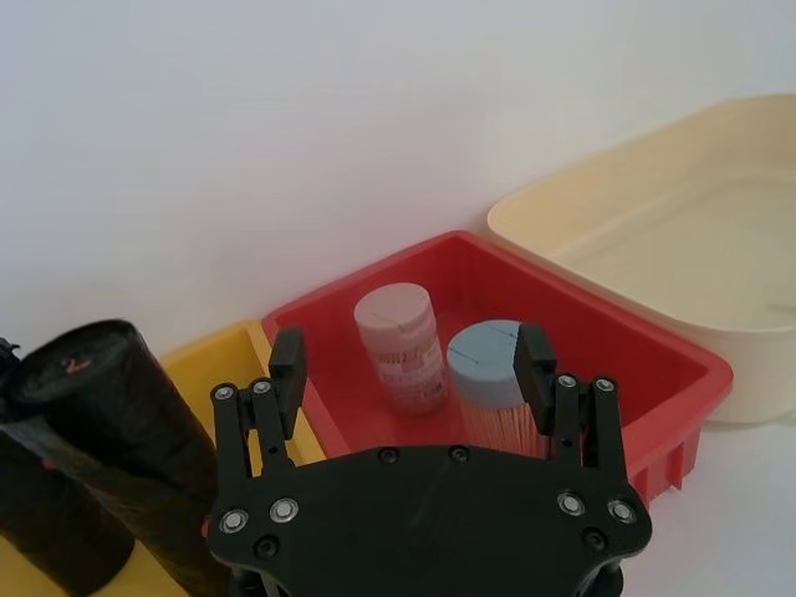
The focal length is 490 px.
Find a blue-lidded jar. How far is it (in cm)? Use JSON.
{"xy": [488, 361], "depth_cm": 24.7}
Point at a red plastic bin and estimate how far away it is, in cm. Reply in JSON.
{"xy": [678, 374], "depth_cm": 24.7}
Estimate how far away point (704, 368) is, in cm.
23.3
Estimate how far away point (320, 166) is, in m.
0.355
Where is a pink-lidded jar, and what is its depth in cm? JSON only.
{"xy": [396, 337], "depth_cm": 29.8}
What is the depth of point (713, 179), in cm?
50.8
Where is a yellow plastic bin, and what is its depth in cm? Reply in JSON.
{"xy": [226, 355], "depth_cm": 35.6}
